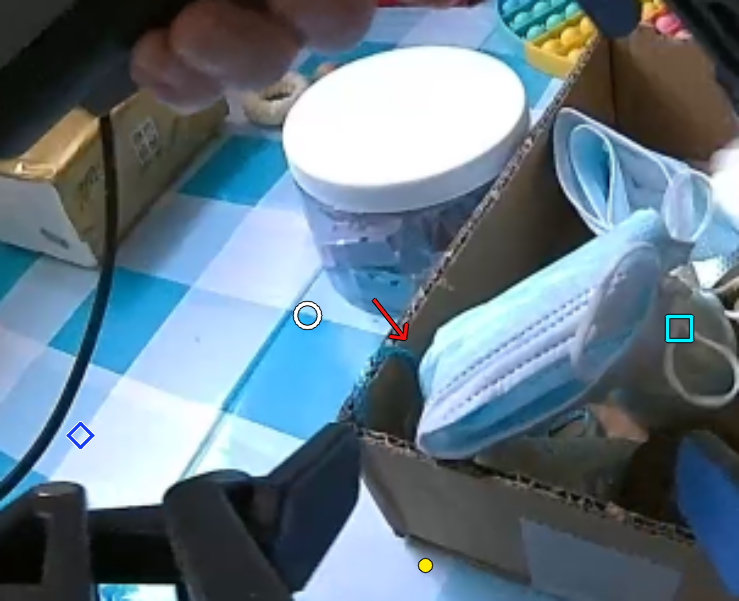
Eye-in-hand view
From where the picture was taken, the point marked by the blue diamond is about 32 centimeters away.
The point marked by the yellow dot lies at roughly 24 centimeters from the camera.
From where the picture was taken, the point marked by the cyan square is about 19 centimeters away.
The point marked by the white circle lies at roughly 34 centimeters from the camera.
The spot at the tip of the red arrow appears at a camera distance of 23 centimeters.
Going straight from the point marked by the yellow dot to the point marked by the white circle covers 13 centimeters.
